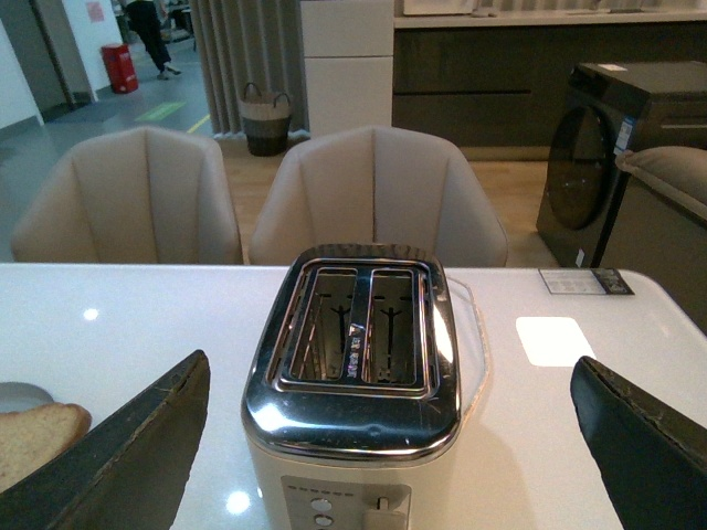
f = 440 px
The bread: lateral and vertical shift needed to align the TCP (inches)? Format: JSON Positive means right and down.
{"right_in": -12.0, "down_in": 10.5}
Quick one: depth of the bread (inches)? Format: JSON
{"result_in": 16.0}
